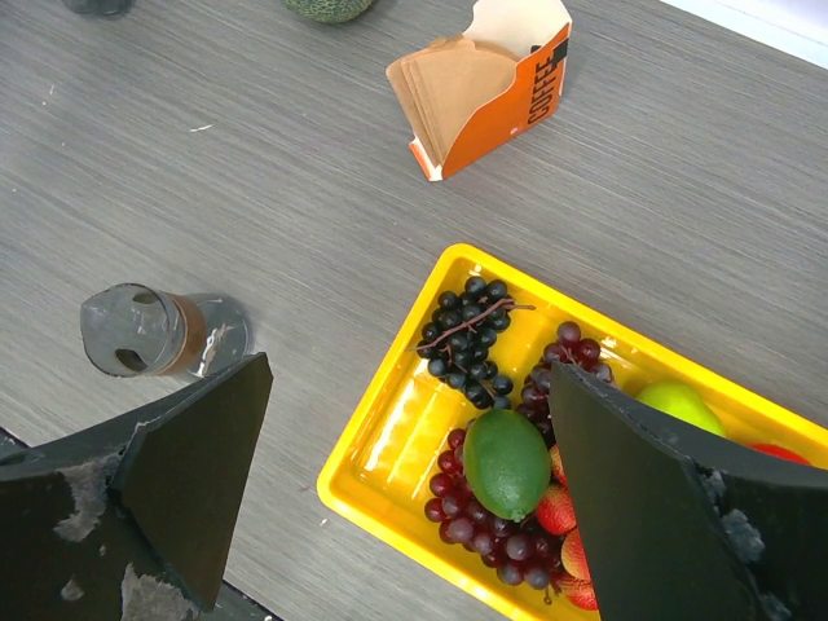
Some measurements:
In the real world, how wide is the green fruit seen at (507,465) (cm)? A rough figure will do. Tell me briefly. About 7 cm across.
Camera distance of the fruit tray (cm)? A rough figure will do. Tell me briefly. It's roughly 47 cm from the lens.
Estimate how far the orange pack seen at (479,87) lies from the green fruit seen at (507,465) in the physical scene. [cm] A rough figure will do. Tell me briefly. Around 32 cm, point to point.
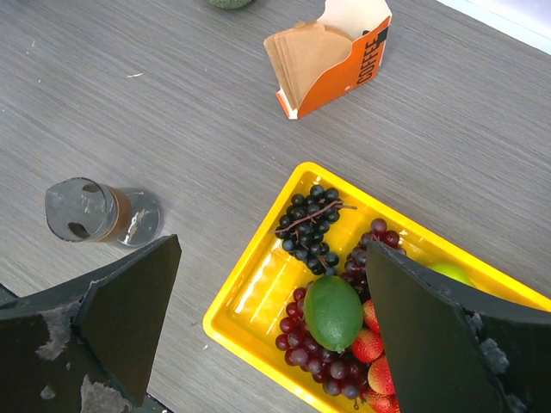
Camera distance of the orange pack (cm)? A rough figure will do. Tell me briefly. It's roughly 44 cm from the lens.
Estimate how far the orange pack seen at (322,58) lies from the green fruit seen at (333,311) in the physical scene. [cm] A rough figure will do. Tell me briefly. Around 32 cm, point to point.
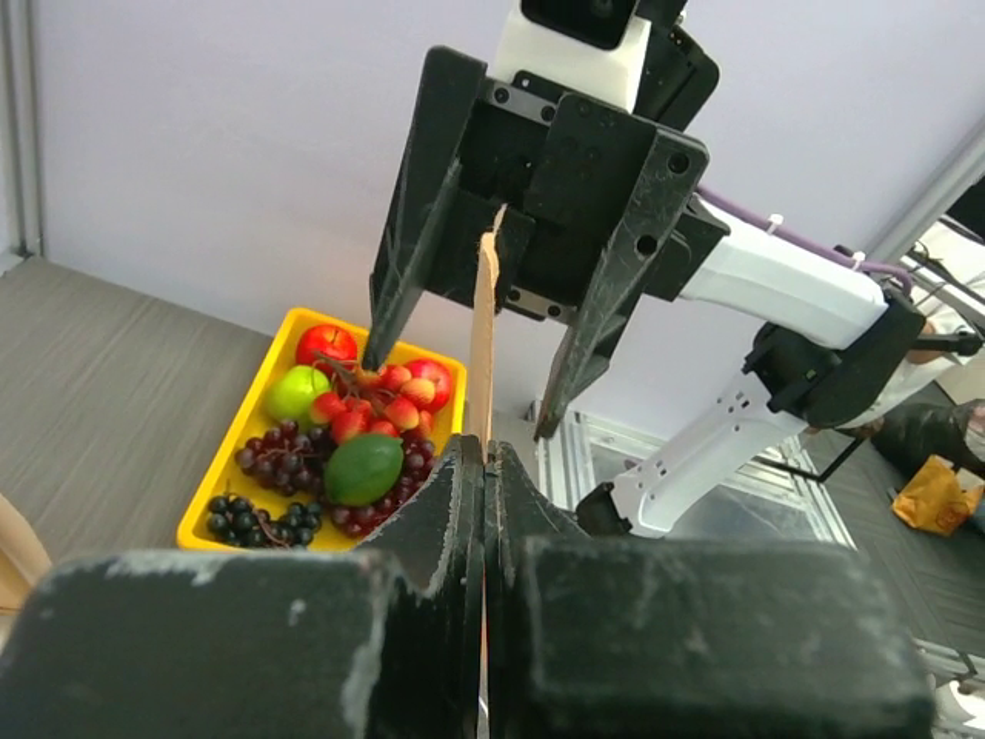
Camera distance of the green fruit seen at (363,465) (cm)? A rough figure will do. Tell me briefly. It's roughly 60 cm from the lens.
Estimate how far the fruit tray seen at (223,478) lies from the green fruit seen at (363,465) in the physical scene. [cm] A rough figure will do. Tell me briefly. Around 14 cm, point to point.
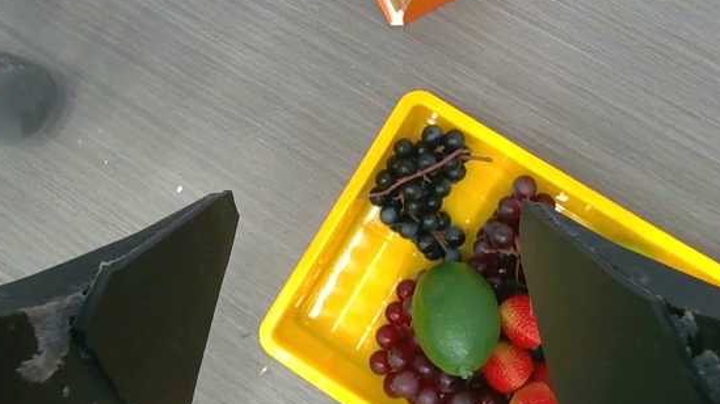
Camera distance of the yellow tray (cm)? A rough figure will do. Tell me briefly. It's roughly 46 cm from the lens.
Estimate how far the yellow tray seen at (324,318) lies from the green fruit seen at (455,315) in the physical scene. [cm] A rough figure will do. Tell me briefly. Around 15 cm, point to point.
